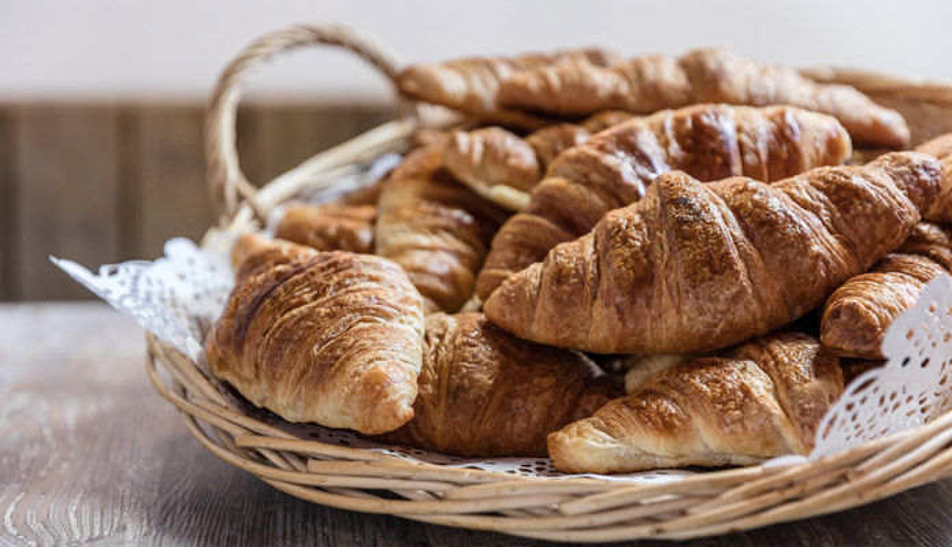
Give me a length estimate for the baked pastry crust at <717, 259>. Reply in plain English. Lengthwise, the baked pastry crust at <717, 259> comes in at around 5.6 inches.
How far should the jaws open to grab the baked pastry crust at <717, 259>? Reply in plain English. The width across the baked pastry crust at <717, 259> works out to 2.1 inches.
When you look at this photo, can you tell me which of the two, the baked pastry crust at <717, 259> or the basket handle at <231, 93>, is positioned farther away from the camera that took it? Reply in plain English. Of the baked pastry crust at <717, 259> and the basket handle at <231, 93>, the one sitting further away is the basket handle.
